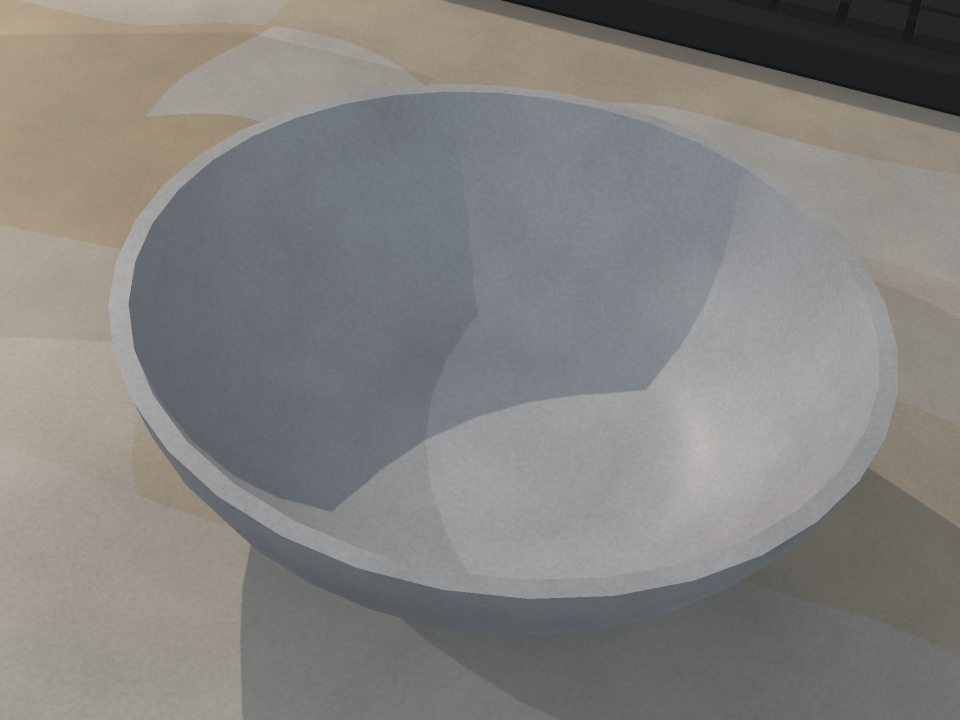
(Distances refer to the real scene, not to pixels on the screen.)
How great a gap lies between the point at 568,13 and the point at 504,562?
0.21 meters

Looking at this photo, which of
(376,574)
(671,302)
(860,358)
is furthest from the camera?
(671,302)

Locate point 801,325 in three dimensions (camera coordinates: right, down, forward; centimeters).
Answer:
(5.8, -0.6, 22.3)

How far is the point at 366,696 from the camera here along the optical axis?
0.19 meters

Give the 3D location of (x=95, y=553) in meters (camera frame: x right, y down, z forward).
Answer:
(-0.064, 0.032, 0.205)

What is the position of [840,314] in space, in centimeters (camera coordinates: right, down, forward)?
(6.3, -0.8, 21.4)

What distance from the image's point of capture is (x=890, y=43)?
0.34m

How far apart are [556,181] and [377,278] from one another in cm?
4.2

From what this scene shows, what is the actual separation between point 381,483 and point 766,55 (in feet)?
0.64

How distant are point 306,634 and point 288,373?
5.3 centimetres

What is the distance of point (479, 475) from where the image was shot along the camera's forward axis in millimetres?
220

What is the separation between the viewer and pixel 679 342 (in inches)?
9.50

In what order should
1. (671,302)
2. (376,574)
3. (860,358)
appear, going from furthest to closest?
(671,302) → (860,358) → (376,574)

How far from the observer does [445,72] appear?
0.33 m

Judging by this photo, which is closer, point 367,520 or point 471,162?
point 367,520

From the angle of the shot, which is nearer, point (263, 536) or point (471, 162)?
point (263, 536)

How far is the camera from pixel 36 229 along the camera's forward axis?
0.27 meters

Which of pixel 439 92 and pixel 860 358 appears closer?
pixel 860 358

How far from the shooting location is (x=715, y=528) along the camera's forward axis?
0.20 metres

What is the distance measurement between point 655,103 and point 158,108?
0.426ft

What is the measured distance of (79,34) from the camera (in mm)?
331

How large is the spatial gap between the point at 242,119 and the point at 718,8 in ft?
0.45

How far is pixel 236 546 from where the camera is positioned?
209mm
